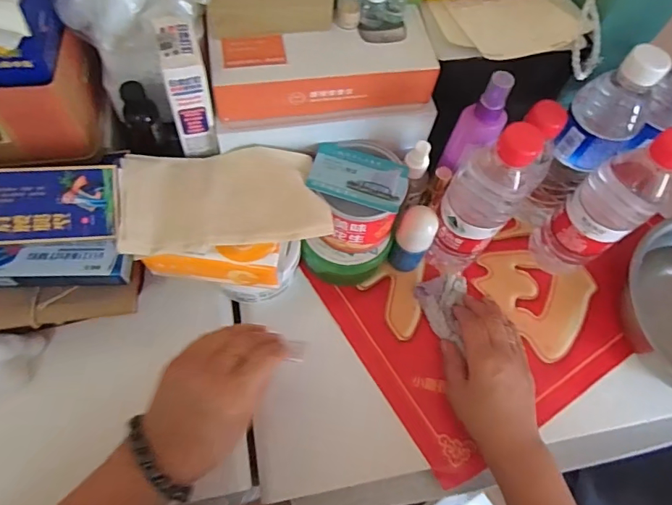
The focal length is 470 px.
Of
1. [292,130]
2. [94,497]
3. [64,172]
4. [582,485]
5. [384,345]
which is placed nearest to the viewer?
[94,497]

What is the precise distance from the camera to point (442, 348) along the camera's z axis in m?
0.48

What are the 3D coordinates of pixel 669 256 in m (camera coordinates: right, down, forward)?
(0.380, 0.005, 0.537)

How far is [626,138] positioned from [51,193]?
0.49 metres

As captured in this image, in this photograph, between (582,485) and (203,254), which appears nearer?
(203,254)

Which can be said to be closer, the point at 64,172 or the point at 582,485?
the point at 64,172

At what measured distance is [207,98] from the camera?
379mm

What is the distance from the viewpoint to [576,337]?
0.51 meters

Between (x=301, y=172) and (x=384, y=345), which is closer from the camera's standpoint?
(x=301, y=172)

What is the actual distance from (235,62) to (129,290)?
0.756 ft

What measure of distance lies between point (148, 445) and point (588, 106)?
0.46 metres

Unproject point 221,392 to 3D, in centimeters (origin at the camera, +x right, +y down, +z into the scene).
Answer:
(-8.0, 9.7, 32.8)

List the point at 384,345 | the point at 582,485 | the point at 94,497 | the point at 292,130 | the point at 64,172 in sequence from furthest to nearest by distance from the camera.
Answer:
the point at 582,485 > the point at 384,345 > the point at 292,130 > the point at 64,172 > the point at 94,497

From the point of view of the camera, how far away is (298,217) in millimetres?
401

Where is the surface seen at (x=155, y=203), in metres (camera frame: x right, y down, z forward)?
(-0.150, -0.041, 0.391)

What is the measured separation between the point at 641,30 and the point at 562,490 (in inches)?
16.28

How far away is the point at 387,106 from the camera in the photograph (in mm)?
431

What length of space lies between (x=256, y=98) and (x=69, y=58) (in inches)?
6.17

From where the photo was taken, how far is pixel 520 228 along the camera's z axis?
561 millimetres

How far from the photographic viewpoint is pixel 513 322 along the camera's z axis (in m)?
0.51

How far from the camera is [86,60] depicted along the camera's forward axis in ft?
1.36

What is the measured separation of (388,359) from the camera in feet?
1.59

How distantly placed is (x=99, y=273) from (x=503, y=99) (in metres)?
0.37
